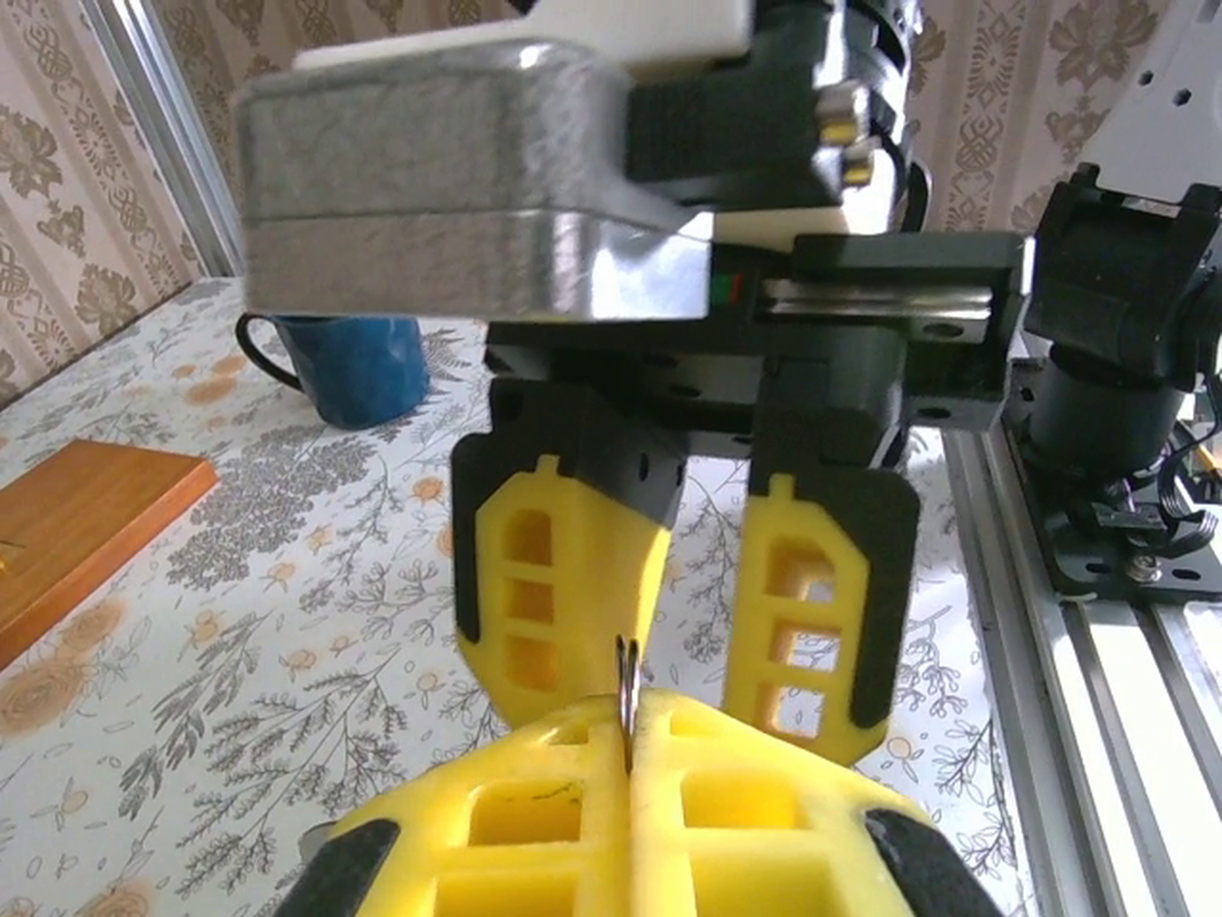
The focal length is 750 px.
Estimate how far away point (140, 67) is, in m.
0.684
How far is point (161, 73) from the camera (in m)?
0.697
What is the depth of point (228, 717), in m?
0.332
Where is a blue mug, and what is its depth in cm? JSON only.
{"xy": [363, 371], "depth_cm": 48.1}
